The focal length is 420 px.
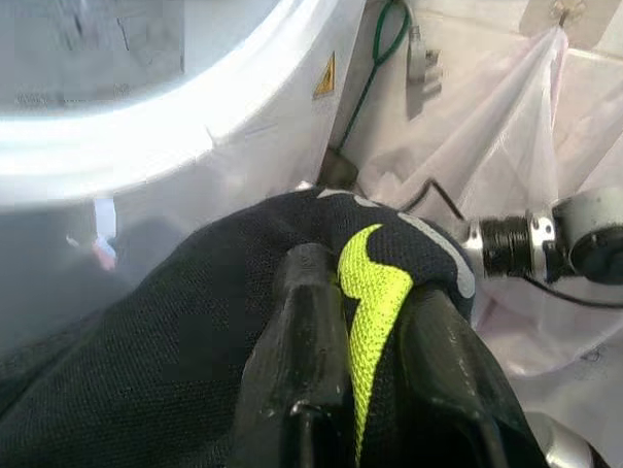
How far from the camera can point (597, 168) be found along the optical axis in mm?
463

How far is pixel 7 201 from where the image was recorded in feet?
0.68

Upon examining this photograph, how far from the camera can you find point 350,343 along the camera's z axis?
0.222ft

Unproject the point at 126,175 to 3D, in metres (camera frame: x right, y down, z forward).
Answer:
(-0.113, -0.036, 0.254)

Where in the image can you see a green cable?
(377, 46)

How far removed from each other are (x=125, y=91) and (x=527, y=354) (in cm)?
49.0

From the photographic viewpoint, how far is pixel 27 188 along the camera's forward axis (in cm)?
21.4

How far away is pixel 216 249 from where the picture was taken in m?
0.12

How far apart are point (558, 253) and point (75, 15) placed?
1.147ft

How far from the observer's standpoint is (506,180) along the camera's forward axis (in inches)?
18.92

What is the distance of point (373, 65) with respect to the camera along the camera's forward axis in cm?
53.9

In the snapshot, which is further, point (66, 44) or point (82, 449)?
point (66, 44)

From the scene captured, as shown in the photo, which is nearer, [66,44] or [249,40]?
[66,44]

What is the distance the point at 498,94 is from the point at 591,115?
10.2 centimetres

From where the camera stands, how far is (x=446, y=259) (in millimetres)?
78

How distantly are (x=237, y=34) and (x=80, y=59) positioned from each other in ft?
0.39

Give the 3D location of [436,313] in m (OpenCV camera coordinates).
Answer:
(0.019, 0.012, 0.065)

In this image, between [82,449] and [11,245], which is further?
[11,245]
